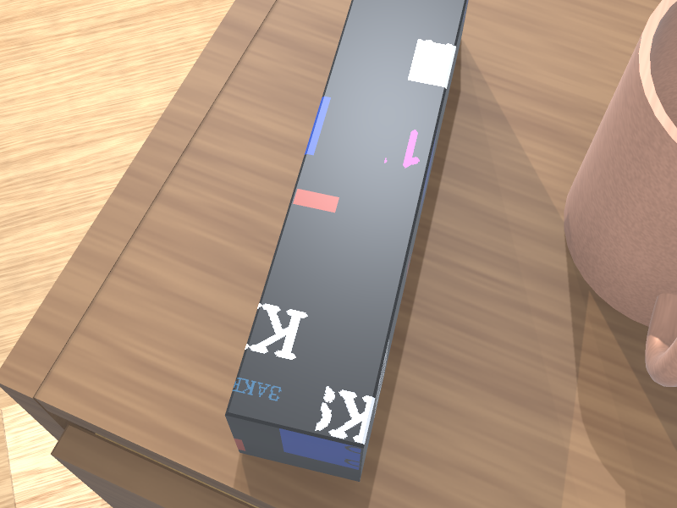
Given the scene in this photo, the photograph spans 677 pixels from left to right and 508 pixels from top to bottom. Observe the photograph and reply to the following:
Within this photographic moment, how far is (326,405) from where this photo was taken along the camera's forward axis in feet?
0.80

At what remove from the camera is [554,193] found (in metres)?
0.33

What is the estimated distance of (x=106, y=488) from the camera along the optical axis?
32.3 cm

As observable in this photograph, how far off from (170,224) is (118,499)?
0.11 meters

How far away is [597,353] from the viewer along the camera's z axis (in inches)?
11.72

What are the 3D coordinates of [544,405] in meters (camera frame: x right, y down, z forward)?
(0.067, 0.049, 0.290)

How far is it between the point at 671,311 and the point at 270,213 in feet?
0.46

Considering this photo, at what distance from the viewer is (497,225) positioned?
31.9cm

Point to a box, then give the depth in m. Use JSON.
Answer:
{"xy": [348, 240], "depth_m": 0.267}

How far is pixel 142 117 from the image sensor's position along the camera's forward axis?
2083 mm

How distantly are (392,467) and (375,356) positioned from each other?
49 millimetres

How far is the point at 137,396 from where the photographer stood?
0.29m

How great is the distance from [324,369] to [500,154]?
0.413ft

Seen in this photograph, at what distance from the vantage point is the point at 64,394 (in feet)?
0.95

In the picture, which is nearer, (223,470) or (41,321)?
(223,470)

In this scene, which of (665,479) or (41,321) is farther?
(41,321)

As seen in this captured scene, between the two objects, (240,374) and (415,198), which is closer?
(240,374)

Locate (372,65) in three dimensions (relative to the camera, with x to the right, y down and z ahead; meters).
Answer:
(0.011, -0.063, 0.297)
